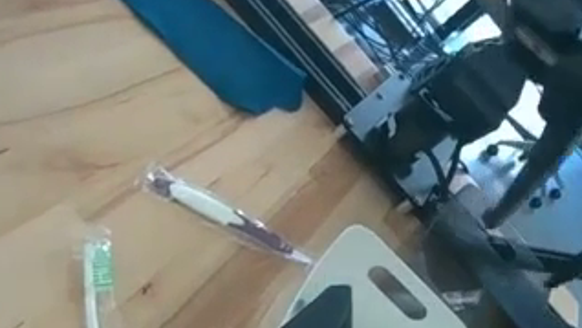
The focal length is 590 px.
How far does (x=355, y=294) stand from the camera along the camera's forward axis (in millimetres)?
443

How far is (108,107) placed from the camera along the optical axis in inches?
17.94

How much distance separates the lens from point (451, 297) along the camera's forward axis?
1.906 ft

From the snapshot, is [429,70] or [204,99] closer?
[204,99]

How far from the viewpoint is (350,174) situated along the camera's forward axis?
1.995 feet

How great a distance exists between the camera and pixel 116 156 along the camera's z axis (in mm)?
432

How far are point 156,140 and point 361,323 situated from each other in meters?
0.210

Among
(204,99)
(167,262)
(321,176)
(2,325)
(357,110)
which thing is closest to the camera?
(2,325)

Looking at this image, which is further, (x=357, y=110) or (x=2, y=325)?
(x=357, y=110)

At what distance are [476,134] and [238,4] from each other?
285 mm

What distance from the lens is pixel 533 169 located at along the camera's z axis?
0.884 feet

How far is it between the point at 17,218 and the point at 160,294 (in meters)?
0.093

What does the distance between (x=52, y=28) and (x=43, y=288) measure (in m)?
0.212

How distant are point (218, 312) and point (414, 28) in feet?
8.293

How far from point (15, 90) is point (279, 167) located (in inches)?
8.52

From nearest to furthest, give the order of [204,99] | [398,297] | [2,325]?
1. [2,325]
2. [398,297]
3. [204,99]

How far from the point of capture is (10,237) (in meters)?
0.349

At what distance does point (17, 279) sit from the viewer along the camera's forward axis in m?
0.338

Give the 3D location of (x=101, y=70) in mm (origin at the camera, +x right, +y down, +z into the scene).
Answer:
(-140, -69, 474)

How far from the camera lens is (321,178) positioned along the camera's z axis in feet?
1.879

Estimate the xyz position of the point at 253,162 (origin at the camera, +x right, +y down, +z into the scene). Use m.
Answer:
(-0.030, -0.001, 0.522)

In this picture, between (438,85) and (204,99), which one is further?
(438,85)

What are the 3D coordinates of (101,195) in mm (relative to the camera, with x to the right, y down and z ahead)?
(-121, 21, 405)
